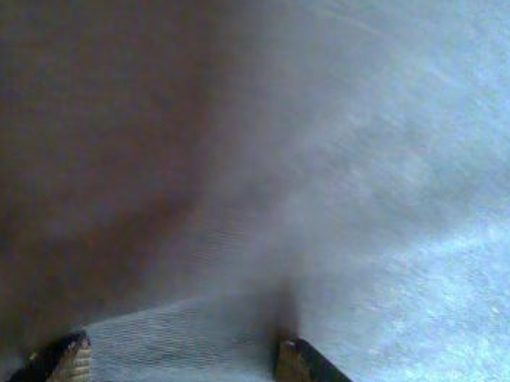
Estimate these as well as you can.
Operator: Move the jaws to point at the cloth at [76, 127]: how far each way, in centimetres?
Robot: The move is 2cm left and 5cm up.
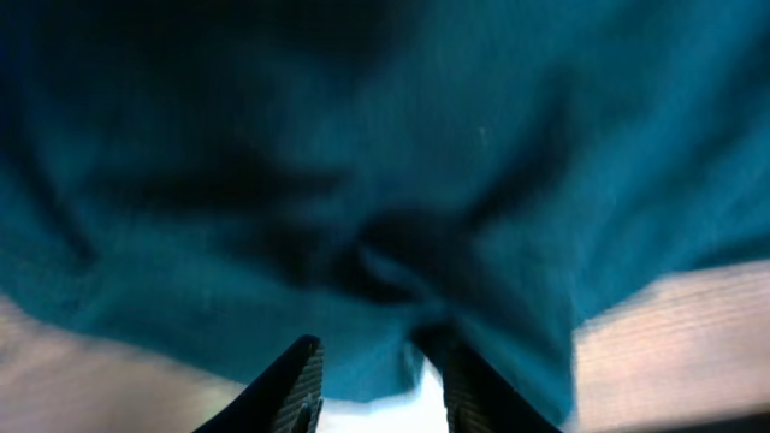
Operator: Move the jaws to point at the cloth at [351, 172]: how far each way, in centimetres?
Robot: The move is 1cm left and 4cm up.
